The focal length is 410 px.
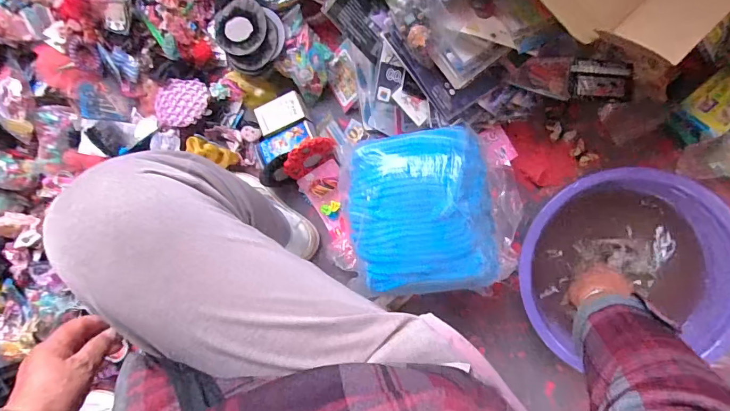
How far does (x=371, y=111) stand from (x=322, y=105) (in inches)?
4.68

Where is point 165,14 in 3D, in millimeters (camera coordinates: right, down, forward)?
(-351, -337, 728)

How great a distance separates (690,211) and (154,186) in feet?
2.22

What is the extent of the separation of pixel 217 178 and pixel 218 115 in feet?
1.33

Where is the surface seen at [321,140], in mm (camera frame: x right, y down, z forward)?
(-73, -108, 683)

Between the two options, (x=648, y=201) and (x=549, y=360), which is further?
(x=549, y=360)

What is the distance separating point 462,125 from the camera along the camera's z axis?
60.2cm

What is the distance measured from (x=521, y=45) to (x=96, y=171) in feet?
1.64

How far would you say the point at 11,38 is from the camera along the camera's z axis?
0.73 m

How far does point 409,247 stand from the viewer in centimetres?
54.9

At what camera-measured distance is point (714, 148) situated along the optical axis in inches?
23.34

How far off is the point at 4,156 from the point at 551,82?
969mm

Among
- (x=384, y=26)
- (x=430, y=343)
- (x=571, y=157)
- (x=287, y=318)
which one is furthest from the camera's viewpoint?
(x=571, y=157)

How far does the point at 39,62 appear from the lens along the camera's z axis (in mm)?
712

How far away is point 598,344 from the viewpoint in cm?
41.2

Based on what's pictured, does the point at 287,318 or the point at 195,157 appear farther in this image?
the point at 195,157

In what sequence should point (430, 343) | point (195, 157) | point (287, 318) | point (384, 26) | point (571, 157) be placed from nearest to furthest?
point (287, 318), point (430, 343), point (195, 157), point (384, 26), point (571, 157)

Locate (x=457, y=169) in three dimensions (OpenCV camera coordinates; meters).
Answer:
(0.123, -0.047, 0.546)

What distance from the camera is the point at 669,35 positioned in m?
0.46

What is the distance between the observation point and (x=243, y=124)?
778 millimetres

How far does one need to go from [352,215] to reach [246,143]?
0.29 m

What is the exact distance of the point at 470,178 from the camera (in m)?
0.55

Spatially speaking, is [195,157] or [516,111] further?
[516,111]
